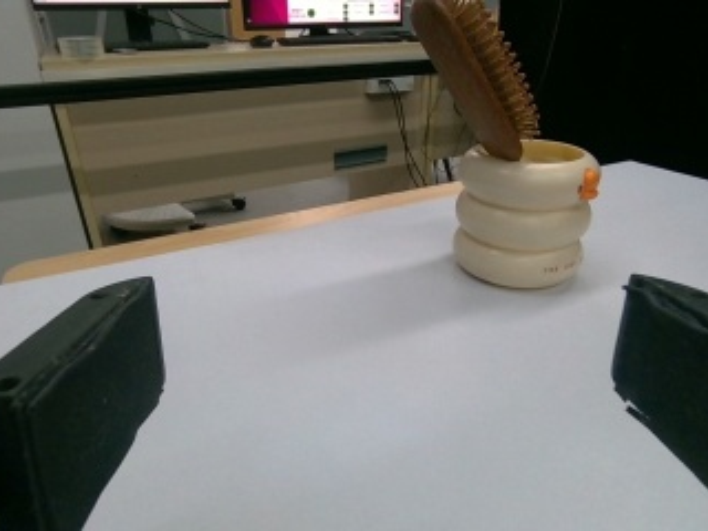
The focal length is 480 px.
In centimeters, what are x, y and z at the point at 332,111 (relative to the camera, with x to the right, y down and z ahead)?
(-7.0, -50.3, 156.9)

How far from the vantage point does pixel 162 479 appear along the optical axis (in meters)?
0.221

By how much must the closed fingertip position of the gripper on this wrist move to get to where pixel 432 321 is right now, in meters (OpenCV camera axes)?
(0.050, 0.032, 0.227)

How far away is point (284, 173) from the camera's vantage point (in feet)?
5.242

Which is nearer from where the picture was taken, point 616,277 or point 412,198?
point 616,277

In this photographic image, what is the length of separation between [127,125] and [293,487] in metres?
1.331

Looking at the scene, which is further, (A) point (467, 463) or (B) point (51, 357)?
(A) point (467, 463)

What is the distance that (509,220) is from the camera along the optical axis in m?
0.355

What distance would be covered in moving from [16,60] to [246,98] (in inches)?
22.85

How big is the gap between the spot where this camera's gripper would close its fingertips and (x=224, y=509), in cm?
15.0

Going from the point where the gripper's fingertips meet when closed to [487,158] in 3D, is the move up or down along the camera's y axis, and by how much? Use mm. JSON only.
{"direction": "up", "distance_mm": 87}

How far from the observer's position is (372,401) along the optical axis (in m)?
0.269

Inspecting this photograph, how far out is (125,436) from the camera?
7.6 centimetres

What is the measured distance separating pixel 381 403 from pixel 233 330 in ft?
0.399

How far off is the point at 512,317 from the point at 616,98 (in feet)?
4.832

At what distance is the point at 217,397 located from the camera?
27.0cm

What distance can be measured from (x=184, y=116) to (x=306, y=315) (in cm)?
120.3

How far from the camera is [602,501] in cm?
21.4

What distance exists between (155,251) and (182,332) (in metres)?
0.200

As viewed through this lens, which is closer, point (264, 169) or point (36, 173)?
point (36, 173)

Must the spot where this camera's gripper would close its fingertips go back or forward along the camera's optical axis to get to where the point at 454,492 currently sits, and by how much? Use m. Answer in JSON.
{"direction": "forward", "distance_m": 0.103}

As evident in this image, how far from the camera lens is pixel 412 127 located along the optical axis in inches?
68.37

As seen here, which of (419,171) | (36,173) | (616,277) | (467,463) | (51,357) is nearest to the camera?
(51,357)

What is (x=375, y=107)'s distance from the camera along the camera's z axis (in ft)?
5.350

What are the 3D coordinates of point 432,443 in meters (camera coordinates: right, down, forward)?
(0.039, 0.090, 0.243)

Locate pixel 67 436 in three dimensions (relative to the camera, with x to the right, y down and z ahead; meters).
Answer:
(-0.038, 0.023, 0.062)

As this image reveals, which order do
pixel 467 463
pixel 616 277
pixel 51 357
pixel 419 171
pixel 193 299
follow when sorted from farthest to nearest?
pixel 419 171, pixel 616 277, pixel 193 299, pixel 467 463, pixel 51 357
